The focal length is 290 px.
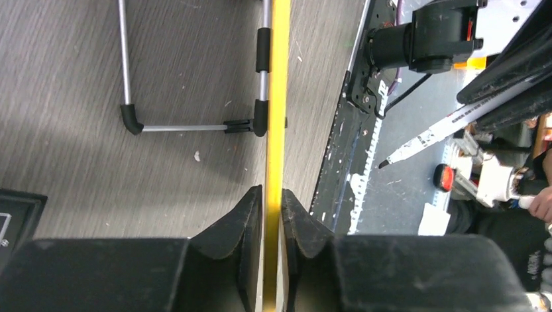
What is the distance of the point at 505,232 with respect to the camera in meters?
0.931

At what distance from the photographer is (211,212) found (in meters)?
0.303

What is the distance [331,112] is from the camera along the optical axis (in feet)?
1.384

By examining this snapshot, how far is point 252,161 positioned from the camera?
33.3 cm

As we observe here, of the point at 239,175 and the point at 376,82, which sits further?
the point at 376,82

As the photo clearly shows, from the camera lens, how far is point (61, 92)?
208 mm

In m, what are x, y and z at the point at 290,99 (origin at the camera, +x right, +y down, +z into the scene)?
(0.018, -0.072, 0.364)

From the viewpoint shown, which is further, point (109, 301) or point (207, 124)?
point (207, 124)

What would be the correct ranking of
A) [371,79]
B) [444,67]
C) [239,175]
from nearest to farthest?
[239,175], [444,67], [371,79]

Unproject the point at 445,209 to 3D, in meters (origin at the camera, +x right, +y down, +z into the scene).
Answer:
(0.466, 0.147, 0.783)

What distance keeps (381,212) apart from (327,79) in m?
0.292

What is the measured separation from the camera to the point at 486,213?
1000 mm

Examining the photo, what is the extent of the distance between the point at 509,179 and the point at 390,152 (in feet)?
2.000

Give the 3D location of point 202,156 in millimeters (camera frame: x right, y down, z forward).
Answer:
(-74, 0, 290)

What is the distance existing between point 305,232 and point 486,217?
46.29 inches

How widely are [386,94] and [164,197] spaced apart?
423mm

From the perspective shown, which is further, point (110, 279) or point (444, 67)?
point (444, 67)

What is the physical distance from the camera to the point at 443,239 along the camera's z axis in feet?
0.112

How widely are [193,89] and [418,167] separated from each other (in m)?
0.554

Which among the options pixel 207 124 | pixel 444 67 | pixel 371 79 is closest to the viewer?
pixel 207 124

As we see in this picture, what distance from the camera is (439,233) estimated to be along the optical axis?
29.71 inches

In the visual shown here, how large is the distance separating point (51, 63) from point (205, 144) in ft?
0.448

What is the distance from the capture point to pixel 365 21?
1.490ft
